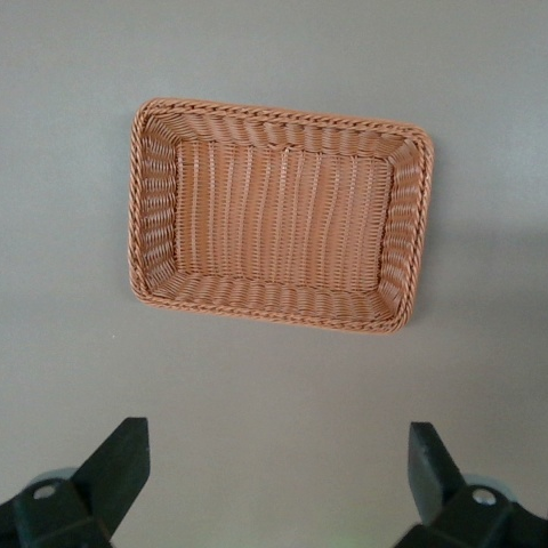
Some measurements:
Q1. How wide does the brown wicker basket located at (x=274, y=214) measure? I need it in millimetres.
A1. Just about 242 millimetres.

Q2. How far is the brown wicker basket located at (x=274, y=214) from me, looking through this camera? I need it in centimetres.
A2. I'd say 57.1 centimetres.

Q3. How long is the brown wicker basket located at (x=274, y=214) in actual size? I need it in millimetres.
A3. About 346 millimetres.

